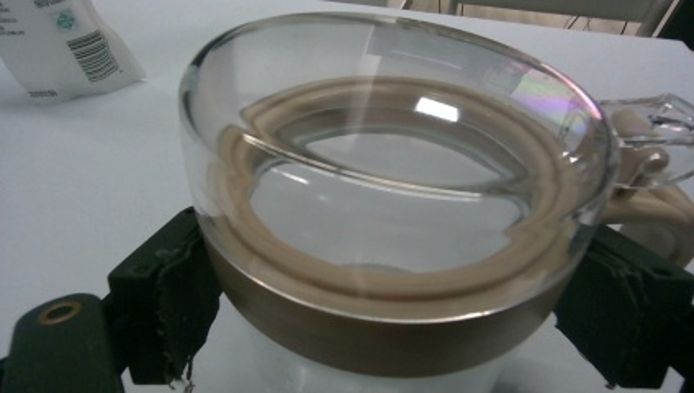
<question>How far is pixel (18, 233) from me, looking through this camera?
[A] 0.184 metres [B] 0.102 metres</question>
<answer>[A]</answer>
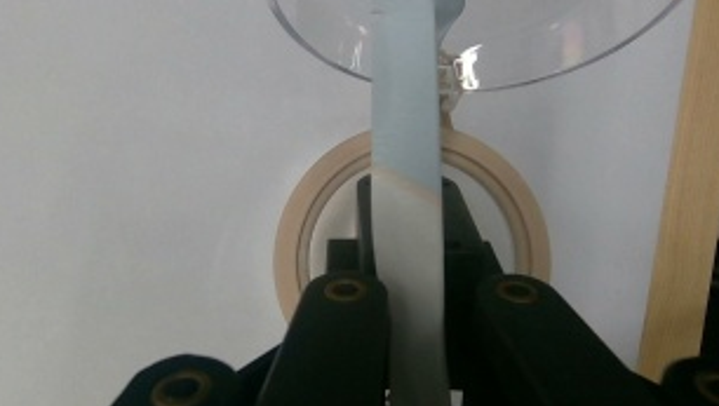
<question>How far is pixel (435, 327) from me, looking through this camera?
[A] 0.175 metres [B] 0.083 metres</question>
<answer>[B]</answer>
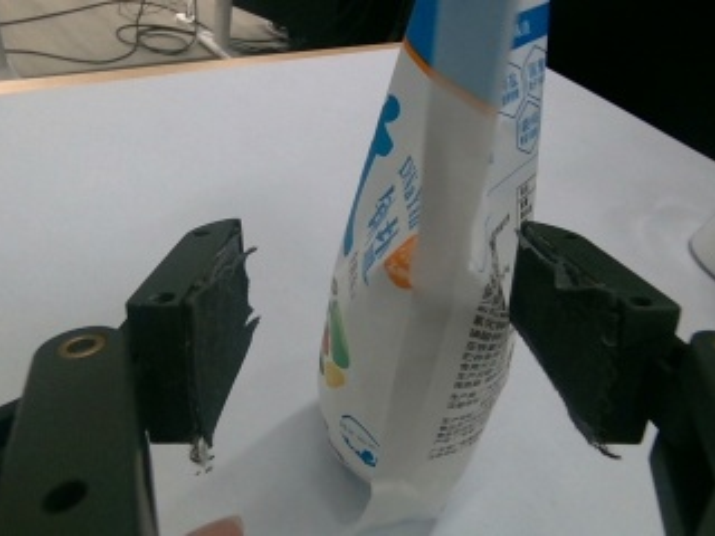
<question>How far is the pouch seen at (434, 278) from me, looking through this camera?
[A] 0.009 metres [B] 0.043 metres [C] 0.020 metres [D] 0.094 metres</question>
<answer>[D]</answer>
